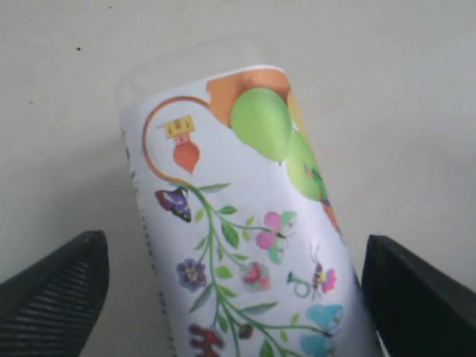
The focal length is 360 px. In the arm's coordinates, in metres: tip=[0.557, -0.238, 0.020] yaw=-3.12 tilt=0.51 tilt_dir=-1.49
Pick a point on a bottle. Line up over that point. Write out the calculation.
Bottle: at (256, 280)
Spot straight below the gripper: (241, 259)
Gap right in the picture ≈ 0.005 m
Gap up in the picture ≈ -0.002 m
Picture right, in the arm's axes = (cos(yaw), sin(yaw)) = (cos(-3.12), sin(-3.12)) = (-1.000, -0.022)
Picture up, in the arm's axes = (-sin(yaw), cos(yaw)) = (0.022, -1.000)
Move = gap right × picture right + gap up × picture up = 0.005 × (-1.000, -0.022) + (-0.002) × (0.022, -1.000) = (-0.005, 0.002) m
Target = tip + move = (0.557, -0.238) + (-0.005, 0.002) = (0.552, -0.236) m
Distance to move = √((-0.005)² + 0.002²) = 0.005 m
Lined up before the move (within 0.02 m)? 0.005 < 0.02, so yes
